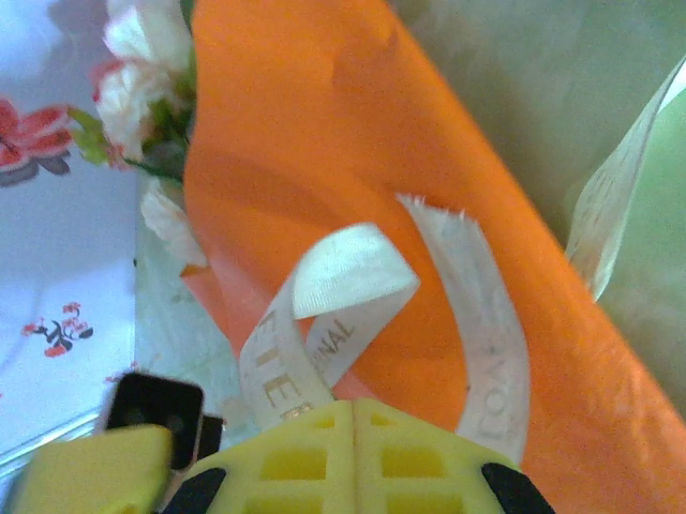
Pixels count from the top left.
Pixel column 135, row 335 or pixel column 476, row 91: which one is farther away from the camera? Answer: Pixel column 135, row 335
Between pixel column 173, row 277 and pixel column 89, row 318, what's the distance? Use cm. Roughly is fine. Write numbers in words. Answer: Twenty centimetres
is pixel column 595, row 366 further away than 6 centimetres from cam Answer: Yes
How far from the camera would you say pixel column 173, row 277 is? Use cm. Roughly is fine. Write numbers in words. Answer: Forty-four centimetres
